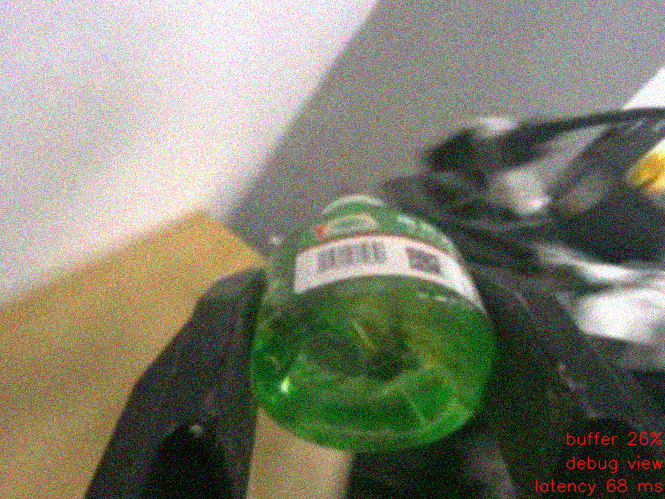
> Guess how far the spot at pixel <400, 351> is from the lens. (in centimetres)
7.9
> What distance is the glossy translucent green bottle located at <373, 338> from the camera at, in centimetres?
7.8
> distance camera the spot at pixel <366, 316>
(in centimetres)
7.5
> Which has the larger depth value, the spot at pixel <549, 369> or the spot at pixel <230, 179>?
spot at pixel <230, 179>
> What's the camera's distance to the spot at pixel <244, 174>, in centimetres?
66.3
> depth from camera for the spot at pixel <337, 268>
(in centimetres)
7.6
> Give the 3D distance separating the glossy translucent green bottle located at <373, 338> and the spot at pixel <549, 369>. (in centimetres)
2.8
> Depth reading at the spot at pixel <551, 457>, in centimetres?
6.4
